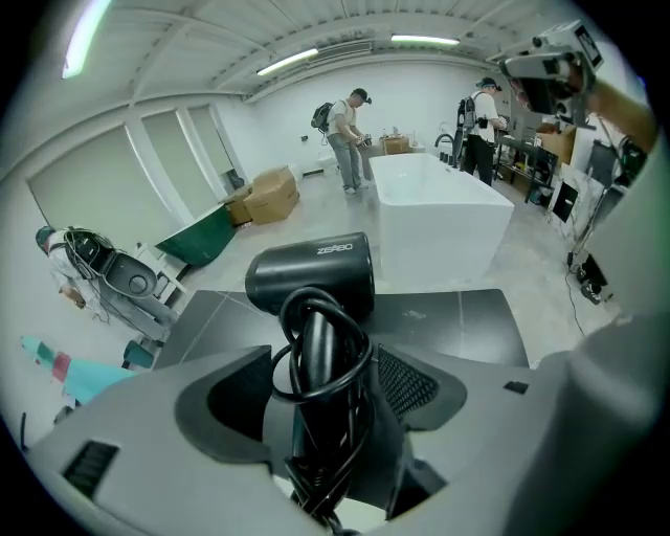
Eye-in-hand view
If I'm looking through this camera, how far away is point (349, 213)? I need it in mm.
It's roughly 2203 mm from the lens.
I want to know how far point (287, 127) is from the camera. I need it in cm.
Its depth is about 355.6 cm.
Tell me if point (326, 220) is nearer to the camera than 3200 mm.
yes
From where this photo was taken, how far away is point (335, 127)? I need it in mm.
About 1863 mm.
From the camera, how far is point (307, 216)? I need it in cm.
Looks like 239.9 cm.
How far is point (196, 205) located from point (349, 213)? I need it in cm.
Somewhere around 283.3 cm.
